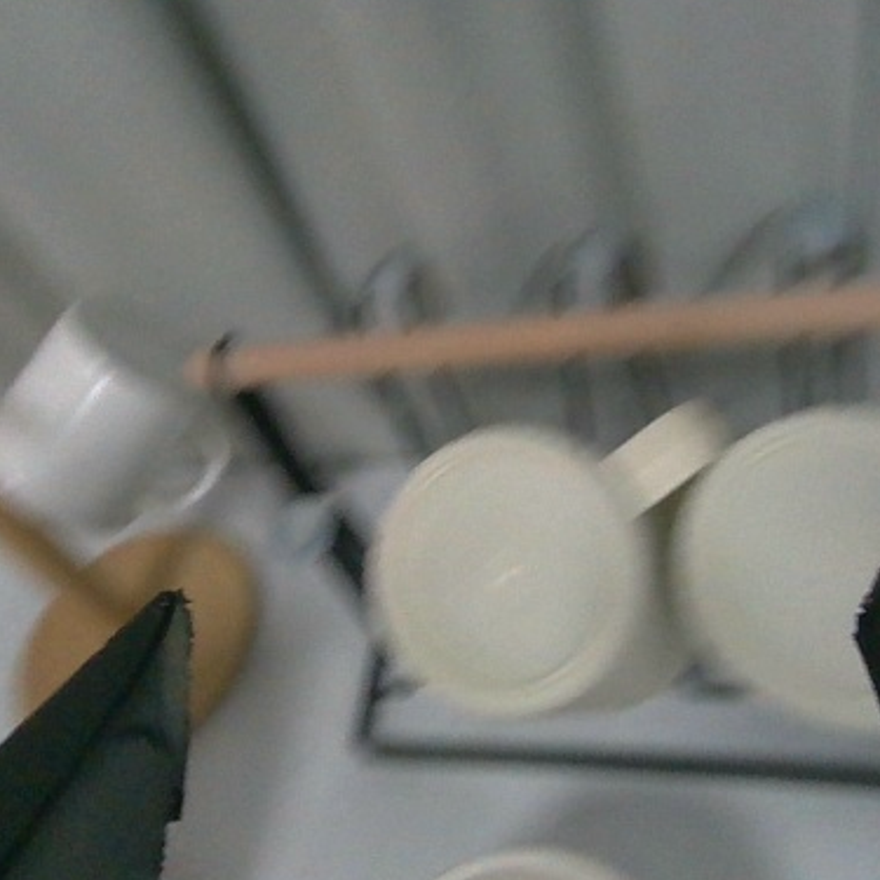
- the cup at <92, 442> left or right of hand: left
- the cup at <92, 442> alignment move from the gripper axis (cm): left: 11.5, down: 10.4
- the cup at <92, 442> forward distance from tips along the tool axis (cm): 18.8
